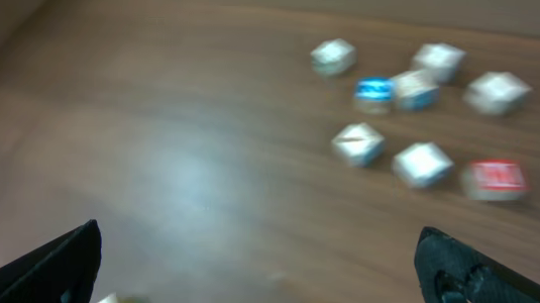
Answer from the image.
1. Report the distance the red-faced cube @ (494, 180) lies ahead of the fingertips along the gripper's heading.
Approx. 18 cm.
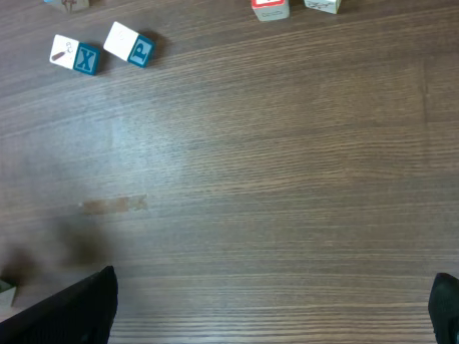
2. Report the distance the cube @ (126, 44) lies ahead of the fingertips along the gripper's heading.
Approx. 27 cm.
